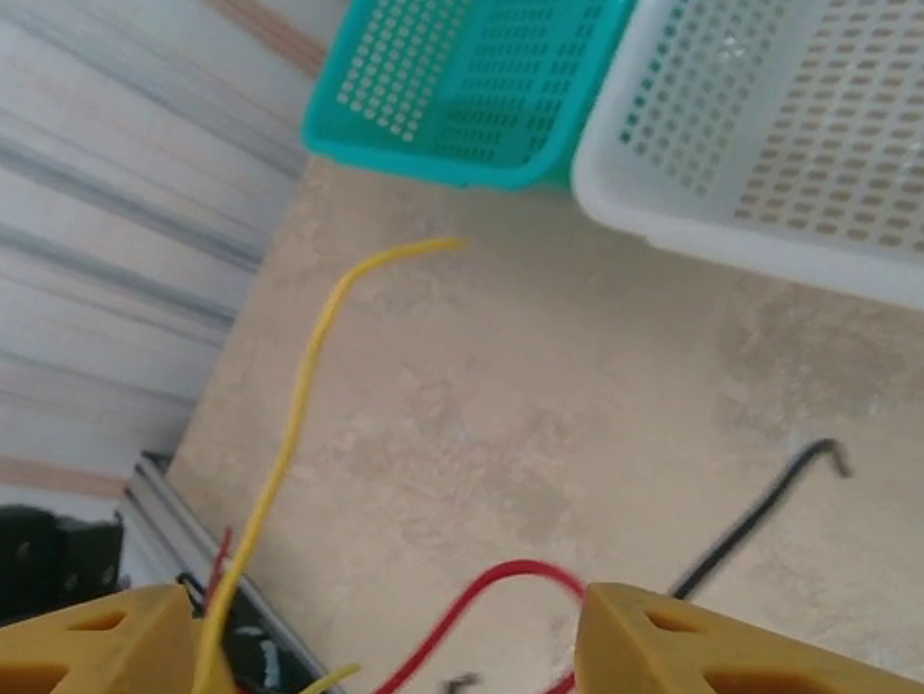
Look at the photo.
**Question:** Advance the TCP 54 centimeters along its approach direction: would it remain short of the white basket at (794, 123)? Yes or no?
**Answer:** No

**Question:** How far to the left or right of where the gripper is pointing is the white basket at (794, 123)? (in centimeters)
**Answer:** Right by 23.4 centimeters

